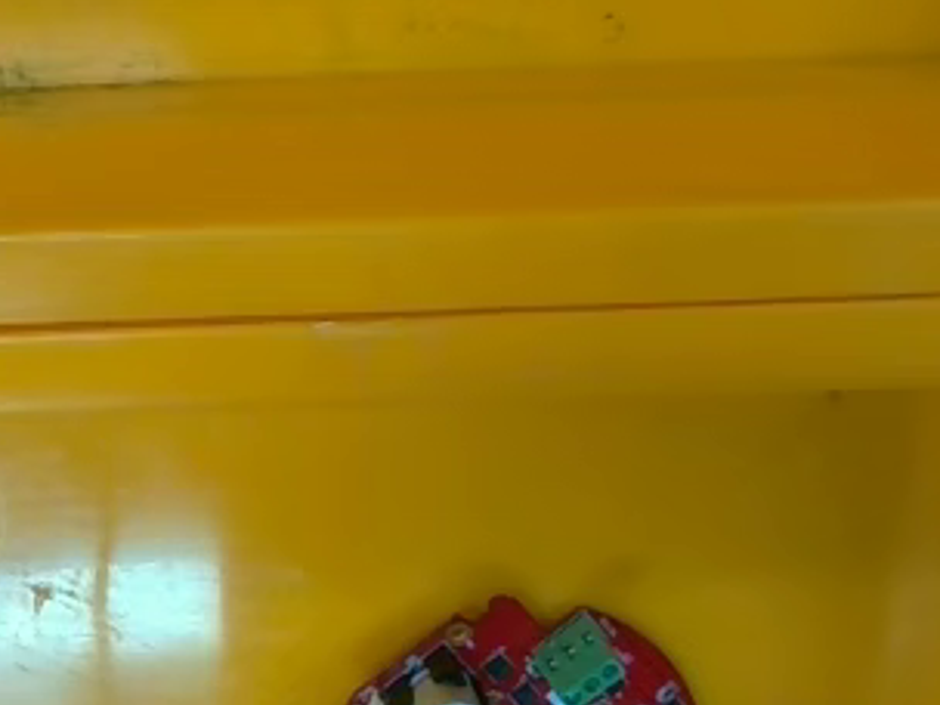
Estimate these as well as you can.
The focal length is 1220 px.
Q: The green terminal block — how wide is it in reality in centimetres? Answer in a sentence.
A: The real width of the green terminal block is roughly 1.7 centimeters.
